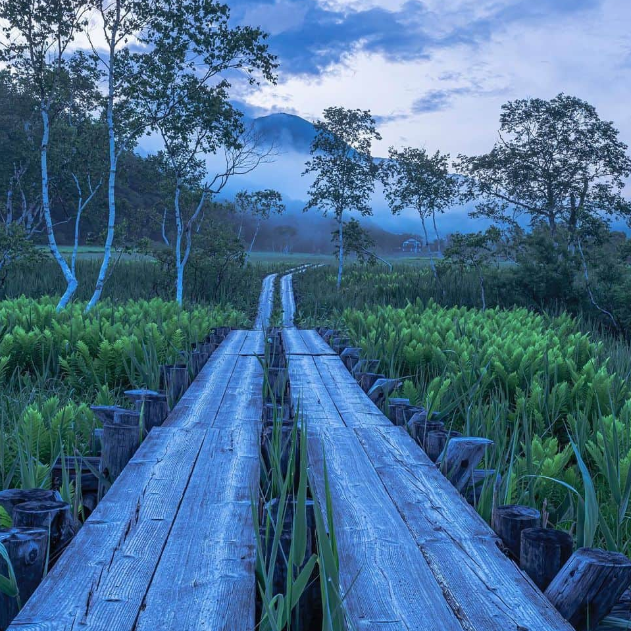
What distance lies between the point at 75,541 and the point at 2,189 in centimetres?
2617

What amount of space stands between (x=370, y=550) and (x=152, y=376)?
3712 millimetres

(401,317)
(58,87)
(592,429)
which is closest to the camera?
(592,429)

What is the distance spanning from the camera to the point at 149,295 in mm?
17702

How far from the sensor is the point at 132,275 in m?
19.8

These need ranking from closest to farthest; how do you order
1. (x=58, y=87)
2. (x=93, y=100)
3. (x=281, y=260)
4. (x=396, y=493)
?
(x=396, y=493) < (x=58, y=87) < (x=93, y=100) < (x=281, y=260)

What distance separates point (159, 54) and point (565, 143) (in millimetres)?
23546

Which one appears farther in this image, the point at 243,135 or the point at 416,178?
the point at 416,178

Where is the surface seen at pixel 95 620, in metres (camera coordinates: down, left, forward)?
(0.90, 0.65, 1.64)

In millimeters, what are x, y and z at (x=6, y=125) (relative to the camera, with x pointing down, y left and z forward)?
(-8101, 13162, 23328)

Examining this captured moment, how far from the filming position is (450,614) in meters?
1.74

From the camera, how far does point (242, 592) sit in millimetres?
1815

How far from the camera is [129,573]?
1895 mm

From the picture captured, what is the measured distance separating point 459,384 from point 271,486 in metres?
3.74

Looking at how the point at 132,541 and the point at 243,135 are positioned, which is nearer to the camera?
the point at 132,541

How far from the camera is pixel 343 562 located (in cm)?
202

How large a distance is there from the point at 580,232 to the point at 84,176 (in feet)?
55.3

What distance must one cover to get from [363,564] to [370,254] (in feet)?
66.4

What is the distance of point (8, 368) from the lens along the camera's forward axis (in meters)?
7.04

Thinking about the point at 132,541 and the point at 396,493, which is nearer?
the point at 132,541

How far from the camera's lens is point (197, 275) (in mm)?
18672

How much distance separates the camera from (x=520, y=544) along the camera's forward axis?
2143 millimetres

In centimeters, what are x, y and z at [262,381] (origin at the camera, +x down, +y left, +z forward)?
(63, 51, 530)
